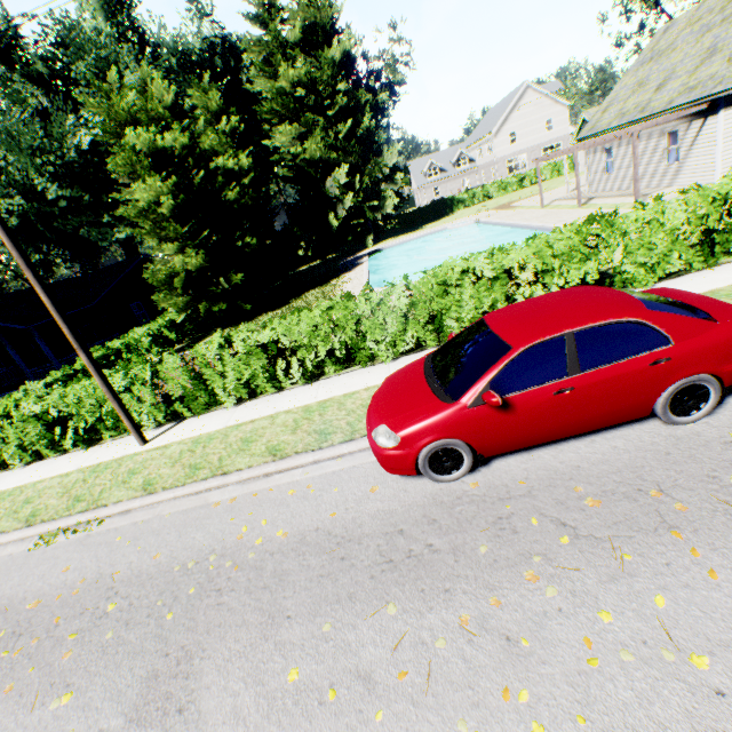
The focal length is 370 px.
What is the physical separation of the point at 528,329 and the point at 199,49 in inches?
2436

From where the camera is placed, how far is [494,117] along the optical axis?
54250mm

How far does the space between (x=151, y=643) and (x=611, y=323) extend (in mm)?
6385

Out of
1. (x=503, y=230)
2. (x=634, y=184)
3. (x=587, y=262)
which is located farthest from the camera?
(x=503, y=230)

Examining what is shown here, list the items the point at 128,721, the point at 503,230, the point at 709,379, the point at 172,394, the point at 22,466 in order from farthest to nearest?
the point at 503,230
the point at 22,466
the point at 172,394
the point at 709,379
the point at 128,721

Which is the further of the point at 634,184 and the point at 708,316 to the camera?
the point at 634,184

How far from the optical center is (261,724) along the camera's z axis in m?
3.08

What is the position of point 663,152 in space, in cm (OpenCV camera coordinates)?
(1472, -1054, 1808)

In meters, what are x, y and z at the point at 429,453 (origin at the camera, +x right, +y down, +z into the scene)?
(0.82, 1.12, 4.70)

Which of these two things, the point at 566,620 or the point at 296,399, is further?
the point at 296,399

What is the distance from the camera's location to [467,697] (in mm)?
2824

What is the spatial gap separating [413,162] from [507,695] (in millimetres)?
74011

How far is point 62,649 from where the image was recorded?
4.40 metres

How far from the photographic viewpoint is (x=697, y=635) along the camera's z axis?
2.73 meters

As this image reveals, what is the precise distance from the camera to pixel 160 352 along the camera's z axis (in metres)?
17.9

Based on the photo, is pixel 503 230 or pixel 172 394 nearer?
pixel 172 394

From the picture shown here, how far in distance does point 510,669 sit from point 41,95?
152ft

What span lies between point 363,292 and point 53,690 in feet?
26.9

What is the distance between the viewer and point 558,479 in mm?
4402

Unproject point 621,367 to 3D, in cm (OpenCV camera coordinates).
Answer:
(298, 2, 426)

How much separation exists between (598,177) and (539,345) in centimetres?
2587

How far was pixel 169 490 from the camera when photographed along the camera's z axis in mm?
6734

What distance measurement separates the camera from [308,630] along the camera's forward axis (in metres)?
3.68
